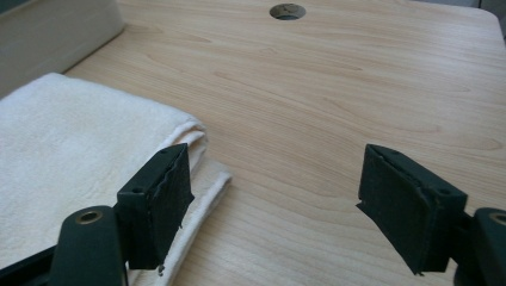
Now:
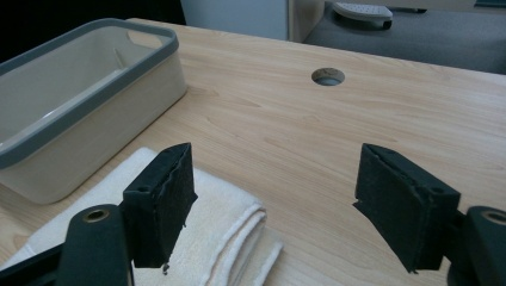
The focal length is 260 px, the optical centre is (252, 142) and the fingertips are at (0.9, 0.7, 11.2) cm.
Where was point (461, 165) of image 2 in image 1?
[429, 89]
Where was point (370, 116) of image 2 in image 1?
[333, 47]
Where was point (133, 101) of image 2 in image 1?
[45, 27]
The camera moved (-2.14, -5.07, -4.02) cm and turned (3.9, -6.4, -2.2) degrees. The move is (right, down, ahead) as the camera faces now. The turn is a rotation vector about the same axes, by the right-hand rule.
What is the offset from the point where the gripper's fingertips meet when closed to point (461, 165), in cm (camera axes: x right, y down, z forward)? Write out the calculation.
Same point in image 1: (429, 89)
Lens distortion: small
With the camera's turn undone = (429, 89) rotated by (-3.9, 6.4, 2.2) degrees = (475, 111)
Parallax in y = 111 - 165 = -54 px
Pixels from centre = 111 - 142 = -31 px
Depth = (focal length * move down - pixels from centre * move ahead) / parallax = (260 * (-5.07) - (-31) * (-4.02)) / (-54) = (-1318.2 - 124.62) / (-54) = -1442.82 / (-54) = 26.7 cm
Right of the camera: about 21.7 cm
Down from the camera: about 2.3 cm
From the fingertips = (right, down, depth) - fingertips = (21.7, 2.3, 26.7) - (0.9, 0.7, 11.2) = (20.8, 1.6, 15.5) cm
Between the fingers? no
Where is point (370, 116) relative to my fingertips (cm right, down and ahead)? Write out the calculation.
Same point in image 1: (333, 47)
Lens distortion: small
With the camera's turn undone = (333, 47) rotated by (-3.9, 6.4, 2.2) degrees = (367, 67)
Parallax in y = 67 - 116 = -49 px
Pixels from centre = 67 - 142 = -75 px
Depth = (focal length * move down - pixels from centre * move ahead) / parallax = (260 * (-5.07) - (-75) * (-4.02)) / (-49) = (-1318.2 - 301.5) / (-49) = -1619.7 / (-49) = 33.1 cm
Right of the camera = (x - centre x) * depth / focal length = (370 - 252) * 33.1 / 260 = 15.0 cm
Down from the camera = (y - centre y) * depth / focal length = (116 - 142) * 33.1 / 260 = -3.3 cm
From the fingertips = (right, down, depth) - fingertips = (15.0, -3.3, 33.1) - (0.9, 0.7, 11.2) = (14.1, -4.0, 21.9) cm
Between the fingers? no
